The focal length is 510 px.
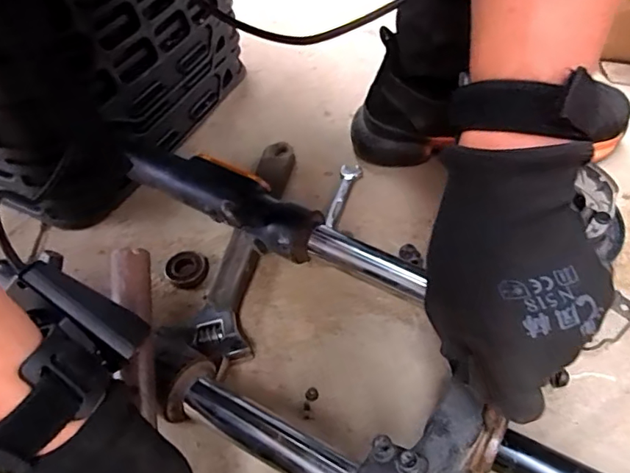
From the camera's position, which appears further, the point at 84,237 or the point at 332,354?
the point at 84,237

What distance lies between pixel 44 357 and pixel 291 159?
345mm

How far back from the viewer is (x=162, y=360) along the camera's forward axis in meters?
0.32

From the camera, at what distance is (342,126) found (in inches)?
23.27

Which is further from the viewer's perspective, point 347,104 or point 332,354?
point 347,104

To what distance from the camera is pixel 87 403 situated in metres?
0.23

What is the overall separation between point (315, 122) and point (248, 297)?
0.821 feet

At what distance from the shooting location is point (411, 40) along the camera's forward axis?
16.18 inches

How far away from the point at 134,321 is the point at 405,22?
11.85 inches

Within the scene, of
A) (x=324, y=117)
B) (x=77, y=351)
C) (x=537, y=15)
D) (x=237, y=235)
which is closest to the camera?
(x=537, y=15)

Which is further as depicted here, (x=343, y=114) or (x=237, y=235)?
(x=343, y=114)

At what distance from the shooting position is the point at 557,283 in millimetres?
221

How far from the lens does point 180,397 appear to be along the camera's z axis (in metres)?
0.32

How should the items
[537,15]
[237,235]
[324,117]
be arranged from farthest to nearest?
[324,117] > [237,235] > [537,15]

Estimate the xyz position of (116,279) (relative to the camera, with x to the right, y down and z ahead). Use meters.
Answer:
(-0.122, 0.027, 0.329)

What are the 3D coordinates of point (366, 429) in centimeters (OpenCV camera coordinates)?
(3.5, 13.2, 33.9)

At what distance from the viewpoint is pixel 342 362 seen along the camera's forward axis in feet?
1.24

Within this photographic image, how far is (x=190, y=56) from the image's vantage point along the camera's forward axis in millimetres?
546

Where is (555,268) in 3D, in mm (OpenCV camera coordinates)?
(110, 15, 223)

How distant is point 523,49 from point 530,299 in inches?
4.16

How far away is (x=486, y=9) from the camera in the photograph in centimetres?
22.0

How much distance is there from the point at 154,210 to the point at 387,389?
0.28m

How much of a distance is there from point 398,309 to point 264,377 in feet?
0.38
